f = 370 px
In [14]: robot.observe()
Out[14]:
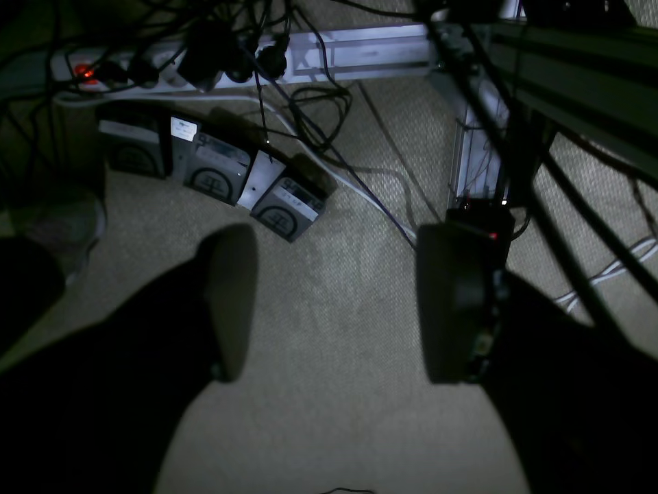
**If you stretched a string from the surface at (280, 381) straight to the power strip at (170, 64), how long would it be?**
Around 66.7cm.

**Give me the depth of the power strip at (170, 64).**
Around 47.2cm.

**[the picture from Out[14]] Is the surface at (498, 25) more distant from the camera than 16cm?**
Yes.

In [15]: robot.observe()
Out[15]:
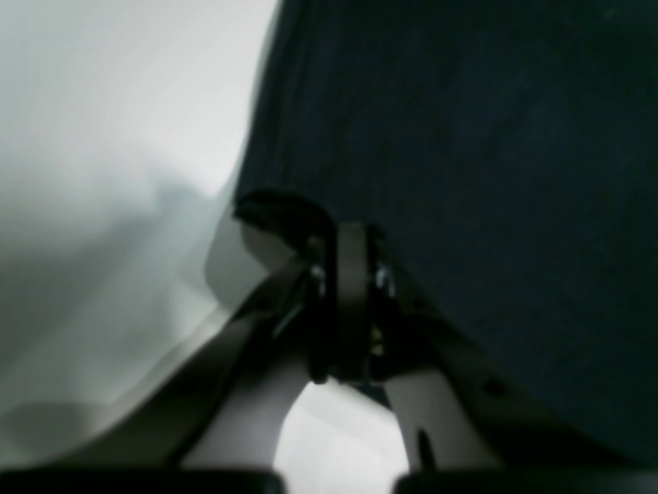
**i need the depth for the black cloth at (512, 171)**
Around 22.8cm.

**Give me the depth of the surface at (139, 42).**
Around 20.3cm.

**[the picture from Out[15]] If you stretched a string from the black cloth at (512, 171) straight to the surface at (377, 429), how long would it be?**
Around 17.1cm.

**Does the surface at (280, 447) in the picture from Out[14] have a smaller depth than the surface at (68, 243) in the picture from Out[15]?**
No.

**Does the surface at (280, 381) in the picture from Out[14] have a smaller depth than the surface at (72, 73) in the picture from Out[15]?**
No.

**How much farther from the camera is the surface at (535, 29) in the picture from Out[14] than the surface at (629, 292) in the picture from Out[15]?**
6.8cm.

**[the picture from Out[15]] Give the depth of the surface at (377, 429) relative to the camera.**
Around 18.2cm.

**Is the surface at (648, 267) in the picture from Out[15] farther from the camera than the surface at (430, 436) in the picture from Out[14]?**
No.

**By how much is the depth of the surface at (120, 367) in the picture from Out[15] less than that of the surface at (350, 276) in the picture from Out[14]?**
51.0cm.

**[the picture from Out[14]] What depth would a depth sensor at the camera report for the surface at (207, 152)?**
Around 57.6cm.

